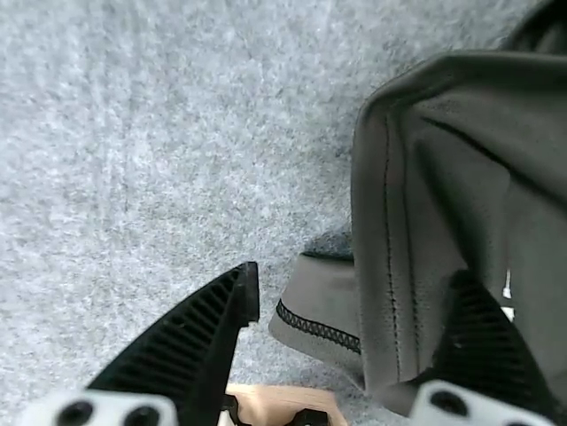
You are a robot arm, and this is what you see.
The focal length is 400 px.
Checking: how far is point [532, 31] from point [267, 324] (centimeters)? Tell me briefly. About 15.0 cm, straight-line.
If I'm looking through this camera, how far away is point [252, 253] (centimeters)? Tell me briefly. Roughly 16.9 cm from the viewpoint.
From this vantage point, how far off is point [490, 382] (centimeters)? Tell me briefly. 7.9 cm.
Is point [267, 324] less than 40 cm from the camera? yep
Out of point [336, 170] and point [222, 34], which one is the farther away? Answer in a sentence. Point [336, 170], it's more distant.
What distance separates point [532, 31] from the camera (centimeters)? Tell me briefly. Depth: 12.1 cm.
In three-dimensional space, how far apart are point [222, 34] and point [336, 170] (centimeters)? Tell me briefly. 6.1 cm
What's the distance to point [441, 21] from the camera position (centimeters)? Tell me briefly. Approximately 12.4 cm.
